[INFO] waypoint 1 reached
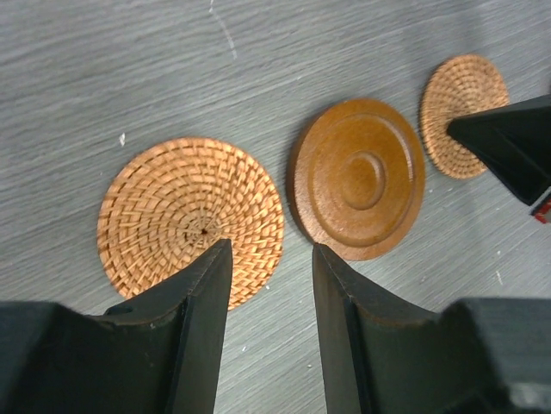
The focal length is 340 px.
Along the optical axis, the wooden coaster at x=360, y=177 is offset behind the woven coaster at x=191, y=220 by 0.042 meters.
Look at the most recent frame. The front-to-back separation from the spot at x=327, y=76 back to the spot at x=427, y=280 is 0.057 meters.
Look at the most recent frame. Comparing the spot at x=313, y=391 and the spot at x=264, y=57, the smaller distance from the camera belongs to the spot at x=264, y=57.
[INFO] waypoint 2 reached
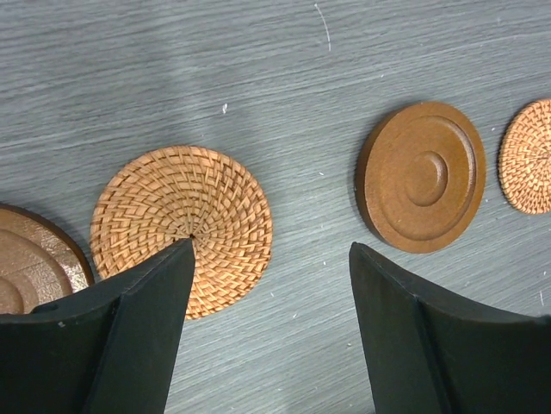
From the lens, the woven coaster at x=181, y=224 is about 0.200 meters away.
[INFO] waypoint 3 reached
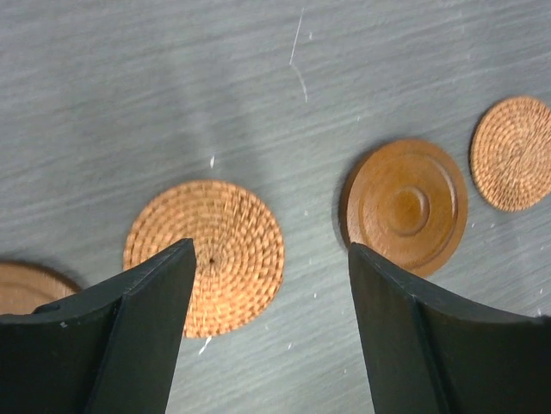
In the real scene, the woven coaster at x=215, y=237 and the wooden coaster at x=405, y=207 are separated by 0.146 meters, point to point.
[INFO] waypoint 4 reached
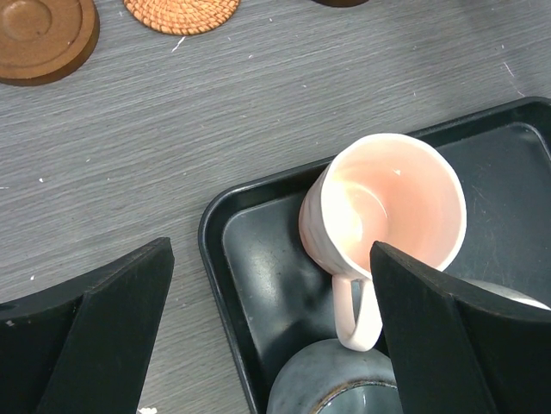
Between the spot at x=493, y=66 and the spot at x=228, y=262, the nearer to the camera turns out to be the spot at x=228, y=262.
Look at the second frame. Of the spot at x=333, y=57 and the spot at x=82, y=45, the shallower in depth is the spot at x=82, y=45.
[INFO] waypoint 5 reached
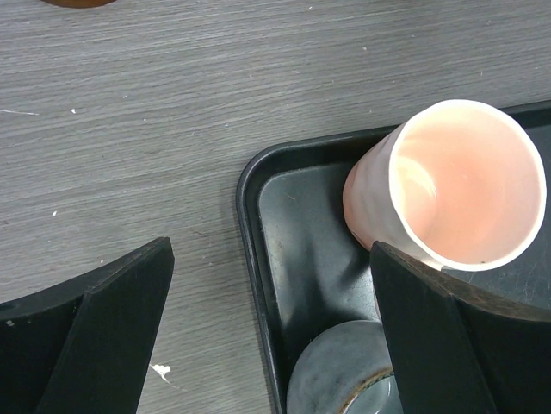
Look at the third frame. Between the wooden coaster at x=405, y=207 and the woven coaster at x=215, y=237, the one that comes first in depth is the woven coaster.
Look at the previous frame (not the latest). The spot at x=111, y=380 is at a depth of 0.094 meters.
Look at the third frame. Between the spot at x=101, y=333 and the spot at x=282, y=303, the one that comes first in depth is the spot at x=101, y=333.
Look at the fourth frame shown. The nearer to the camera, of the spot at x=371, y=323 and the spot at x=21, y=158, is the spot at x=371, y=323.
